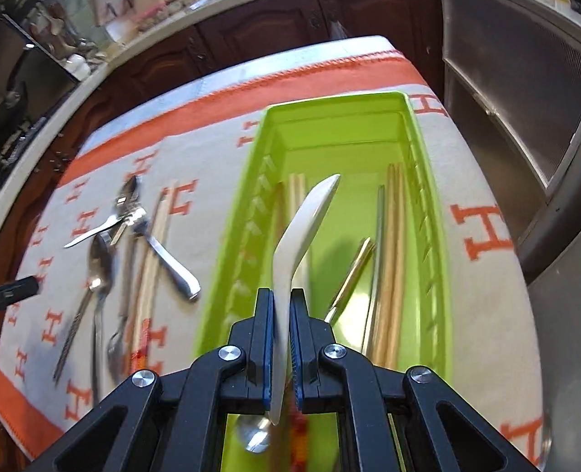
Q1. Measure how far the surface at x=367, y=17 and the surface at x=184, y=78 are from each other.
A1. 0.622 metres

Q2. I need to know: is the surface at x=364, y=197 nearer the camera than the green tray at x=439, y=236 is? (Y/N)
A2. N

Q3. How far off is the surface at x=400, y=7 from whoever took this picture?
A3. 0.571 metres

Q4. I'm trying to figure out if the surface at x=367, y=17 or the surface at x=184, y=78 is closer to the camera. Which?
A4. The surface at x=367, y=17

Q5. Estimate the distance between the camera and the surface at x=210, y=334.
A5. 0.131 metres

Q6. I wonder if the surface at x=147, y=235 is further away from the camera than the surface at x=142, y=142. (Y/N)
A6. N

